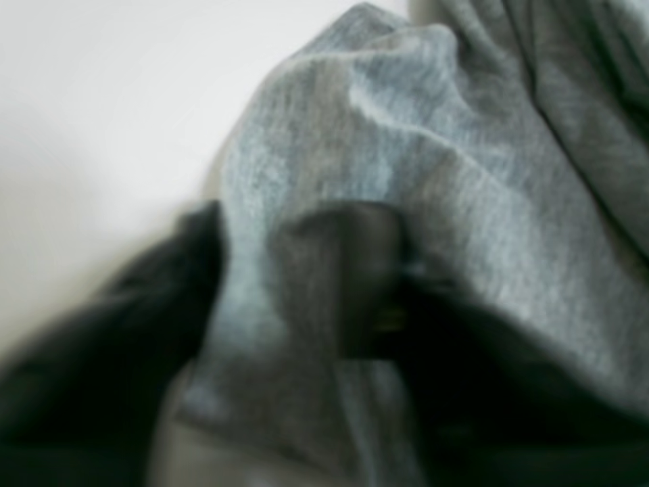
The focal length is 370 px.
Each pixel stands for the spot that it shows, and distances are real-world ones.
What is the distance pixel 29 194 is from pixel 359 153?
0.303 ft

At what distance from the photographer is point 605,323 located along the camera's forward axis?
0.096m

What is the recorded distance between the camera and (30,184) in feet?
0.320

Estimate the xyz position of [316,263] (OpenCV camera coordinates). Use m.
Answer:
(-0.002, 0.005, 0.091)

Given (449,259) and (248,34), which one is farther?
(248,34)

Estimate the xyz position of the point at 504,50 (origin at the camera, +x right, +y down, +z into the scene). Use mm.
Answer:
(50, -54, 107)

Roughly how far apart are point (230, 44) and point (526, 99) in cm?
9.0

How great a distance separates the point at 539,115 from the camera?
105 millimetres

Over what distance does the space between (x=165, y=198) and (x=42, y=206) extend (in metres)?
0.034

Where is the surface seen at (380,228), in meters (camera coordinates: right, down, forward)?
(0.013, -0.004, 0.087)

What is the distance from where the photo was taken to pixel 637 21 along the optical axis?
9.5 centimetres

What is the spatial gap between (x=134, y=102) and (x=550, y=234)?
4.81 inches

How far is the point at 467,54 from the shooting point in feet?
0.361

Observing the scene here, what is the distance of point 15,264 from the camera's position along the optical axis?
9.2cm

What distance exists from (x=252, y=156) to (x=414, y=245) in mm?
47

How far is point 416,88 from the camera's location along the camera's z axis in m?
0.098

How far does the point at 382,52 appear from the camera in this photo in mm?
96

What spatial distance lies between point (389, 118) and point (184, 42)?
7.3 cm

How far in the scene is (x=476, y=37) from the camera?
10.8 cm
